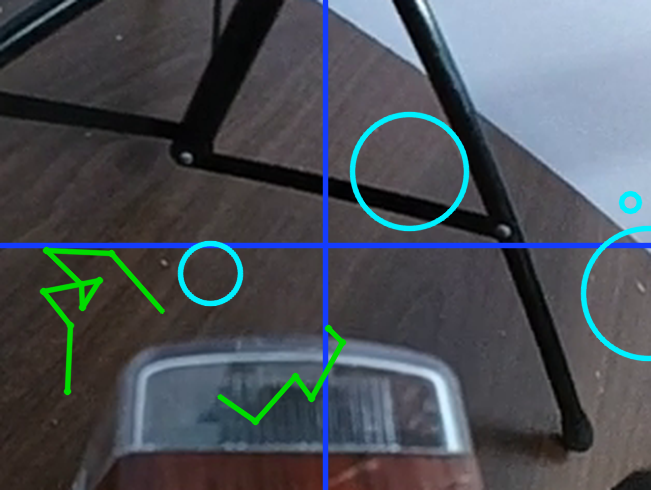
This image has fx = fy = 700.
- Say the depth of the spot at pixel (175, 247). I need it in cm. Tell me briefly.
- It's 34.1 cm away.
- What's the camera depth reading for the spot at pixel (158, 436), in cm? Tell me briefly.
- It's roughly 6.1 cm from the lens.
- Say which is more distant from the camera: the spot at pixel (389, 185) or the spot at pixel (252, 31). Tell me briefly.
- The spot at pixel (389, 185) lies farther out.
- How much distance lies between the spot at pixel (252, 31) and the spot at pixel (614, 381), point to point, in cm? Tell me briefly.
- roughly 33.8 cm
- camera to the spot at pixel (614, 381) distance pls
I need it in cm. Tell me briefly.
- It's about 45.3 cm away.
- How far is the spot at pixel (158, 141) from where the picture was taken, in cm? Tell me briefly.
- The depth is 38.3 cm.
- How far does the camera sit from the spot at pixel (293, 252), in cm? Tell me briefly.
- The spot at pixel (293, 252) sits about 38.0 cm away.
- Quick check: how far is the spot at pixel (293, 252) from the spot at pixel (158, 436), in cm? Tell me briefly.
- 31.9 cm
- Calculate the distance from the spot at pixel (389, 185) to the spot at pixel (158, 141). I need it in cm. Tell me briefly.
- Estimated: 15.9 cm.
